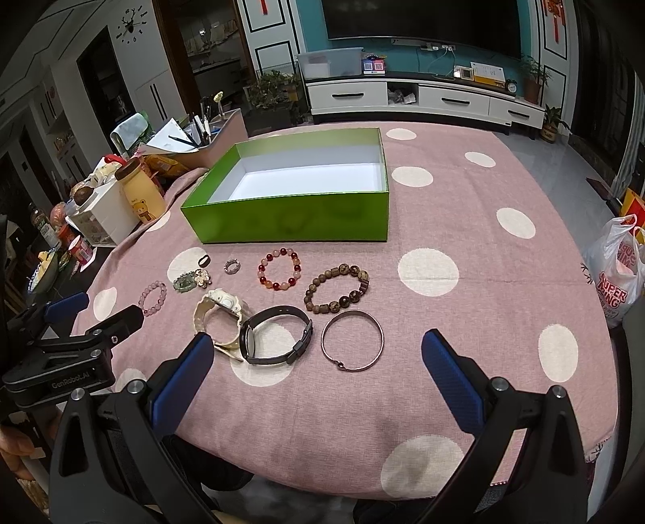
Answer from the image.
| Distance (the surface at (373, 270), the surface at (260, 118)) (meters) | 1.817 |
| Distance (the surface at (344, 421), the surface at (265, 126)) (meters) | 1.953 |
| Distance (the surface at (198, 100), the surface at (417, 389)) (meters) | 3.090 |
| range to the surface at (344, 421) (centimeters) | 17.8 |
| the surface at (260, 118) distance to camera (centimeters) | 162.9 |
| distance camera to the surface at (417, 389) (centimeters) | 18.4 |
